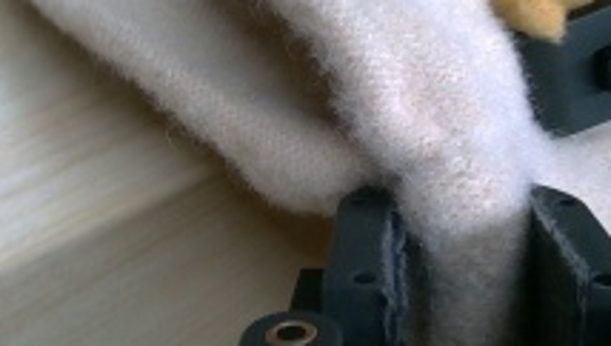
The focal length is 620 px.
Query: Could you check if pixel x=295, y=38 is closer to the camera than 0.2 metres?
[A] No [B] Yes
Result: B
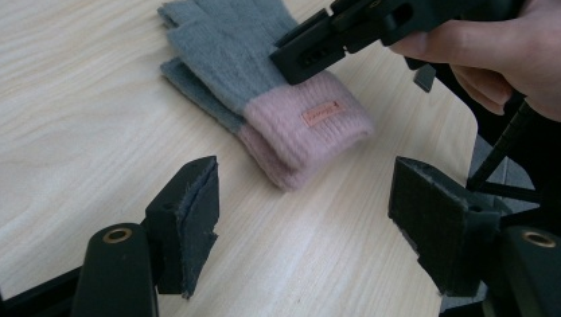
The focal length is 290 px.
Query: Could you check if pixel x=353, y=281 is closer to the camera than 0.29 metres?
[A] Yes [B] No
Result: A
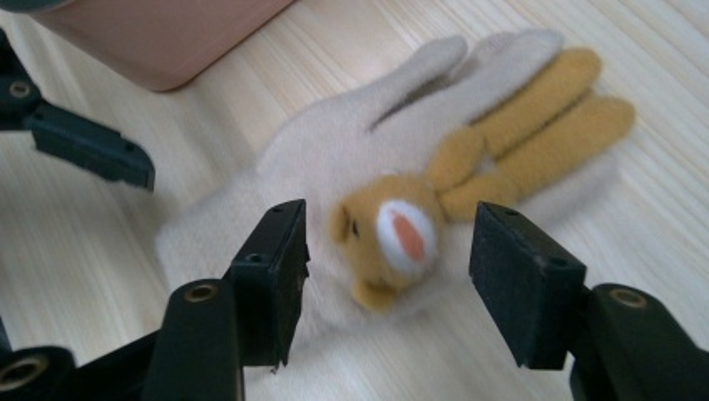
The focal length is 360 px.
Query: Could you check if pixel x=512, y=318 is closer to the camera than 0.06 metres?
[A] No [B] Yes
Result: A
